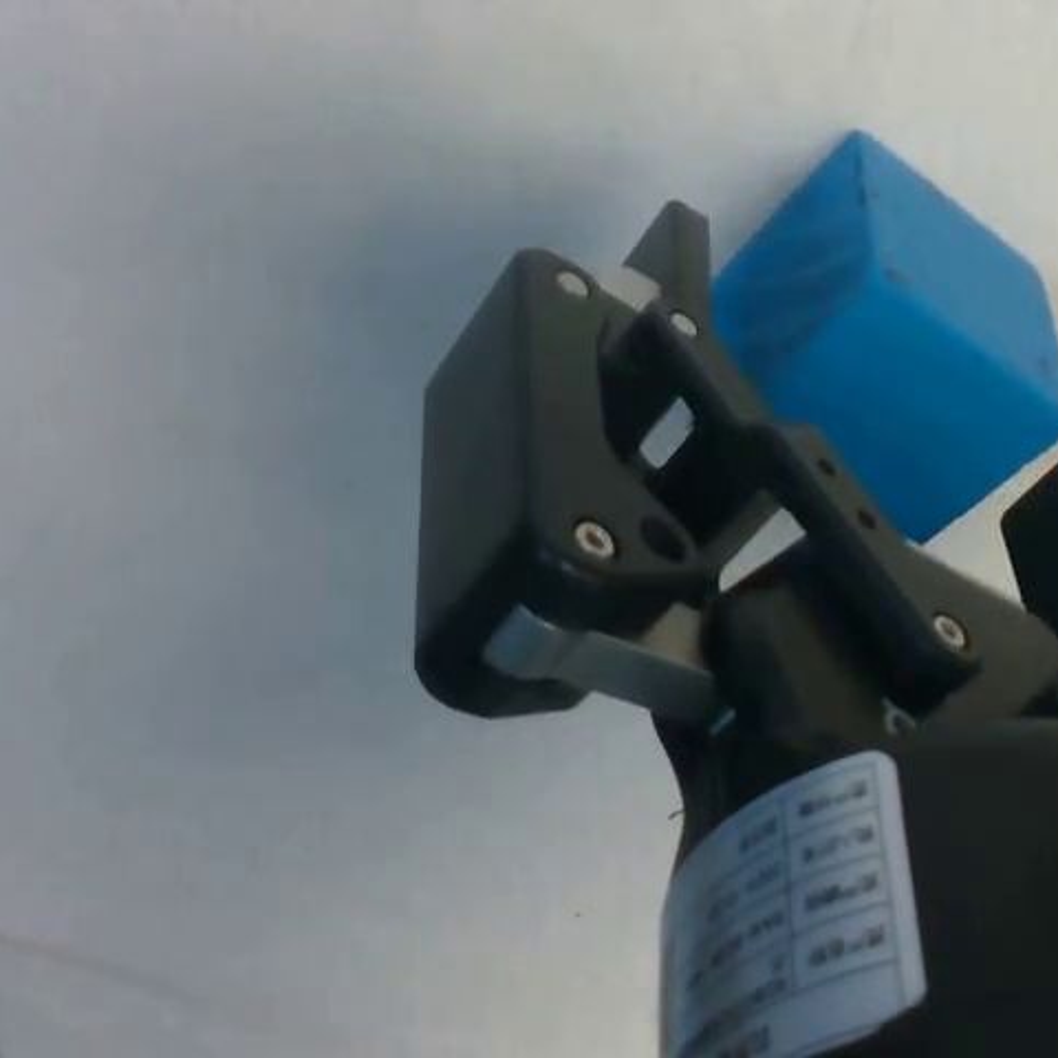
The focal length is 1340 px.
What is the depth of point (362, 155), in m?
0.26
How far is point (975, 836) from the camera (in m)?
0.11
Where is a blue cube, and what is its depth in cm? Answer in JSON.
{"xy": [887, 325], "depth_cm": 22.1}
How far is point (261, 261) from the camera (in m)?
0.27
